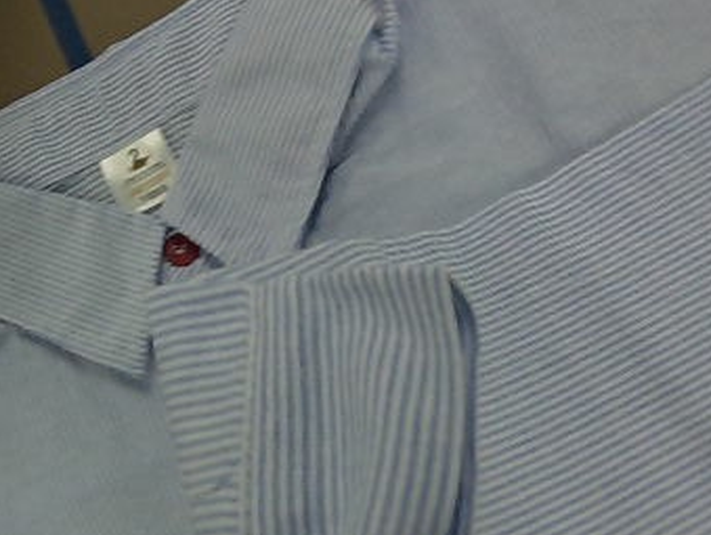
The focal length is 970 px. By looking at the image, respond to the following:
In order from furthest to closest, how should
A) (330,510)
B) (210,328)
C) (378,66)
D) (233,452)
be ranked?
1. (378,66)
2. (210,328)
3. (233,452)
4. (330,510)

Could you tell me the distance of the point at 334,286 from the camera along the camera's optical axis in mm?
184

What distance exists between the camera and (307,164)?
1.041 feet

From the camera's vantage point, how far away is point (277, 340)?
180 mm

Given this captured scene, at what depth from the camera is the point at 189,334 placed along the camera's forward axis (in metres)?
0.24

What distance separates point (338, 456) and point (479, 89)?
0.581 feet

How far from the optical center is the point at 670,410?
0.29 metres

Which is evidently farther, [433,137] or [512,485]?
[433,137]

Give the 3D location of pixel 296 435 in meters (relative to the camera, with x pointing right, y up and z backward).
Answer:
(-0.011, -0.030, -0.174)

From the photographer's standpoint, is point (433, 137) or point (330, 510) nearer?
point (330, 510)

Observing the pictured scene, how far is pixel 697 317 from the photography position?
29.4 centimetres

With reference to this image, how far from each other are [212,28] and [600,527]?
8.01 inches

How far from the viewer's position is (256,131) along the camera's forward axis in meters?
0.32

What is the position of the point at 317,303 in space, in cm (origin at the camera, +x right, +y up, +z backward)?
(-0.7, -0.7, -18.2)

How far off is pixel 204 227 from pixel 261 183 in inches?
0.94

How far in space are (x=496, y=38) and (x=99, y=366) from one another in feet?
0.56

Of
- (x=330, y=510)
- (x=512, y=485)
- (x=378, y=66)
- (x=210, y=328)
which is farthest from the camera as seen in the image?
(x=378, y=66)

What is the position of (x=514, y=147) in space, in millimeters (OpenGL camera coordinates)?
(49, 38, -312)

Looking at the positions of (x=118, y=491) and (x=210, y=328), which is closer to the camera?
(x=210, y=328)

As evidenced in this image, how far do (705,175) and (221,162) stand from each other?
0.15m

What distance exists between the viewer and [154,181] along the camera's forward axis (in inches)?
13.23

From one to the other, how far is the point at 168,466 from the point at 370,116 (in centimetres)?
13.4

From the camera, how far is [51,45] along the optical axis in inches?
13.96
